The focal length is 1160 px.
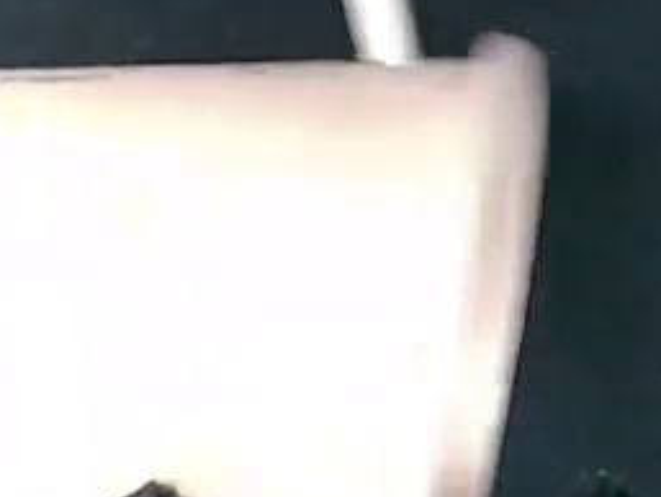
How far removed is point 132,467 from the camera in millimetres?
151

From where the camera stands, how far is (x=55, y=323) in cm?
15.1

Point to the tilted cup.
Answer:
[137, 307]

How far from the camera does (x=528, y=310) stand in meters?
0.180

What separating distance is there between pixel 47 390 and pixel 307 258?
0.145ft

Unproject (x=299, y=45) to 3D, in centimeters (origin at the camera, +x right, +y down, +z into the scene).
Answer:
(-0.4, -2.8, 16.6)

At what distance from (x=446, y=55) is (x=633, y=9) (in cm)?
2.5

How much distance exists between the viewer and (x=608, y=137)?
16.7 cm

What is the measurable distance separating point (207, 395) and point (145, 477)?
0.053ft

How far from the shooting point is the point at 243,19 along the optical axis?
165 millimetres

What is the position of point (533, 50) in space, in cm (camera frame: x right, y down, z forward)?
(2.7, -2.6, 16.4)

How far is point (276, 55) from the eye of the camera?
0.546 feet

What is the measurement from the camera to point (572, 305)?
0.587 ft

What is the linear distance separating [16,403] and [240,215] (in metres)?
0.045

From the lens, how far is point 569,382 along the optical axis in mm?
184
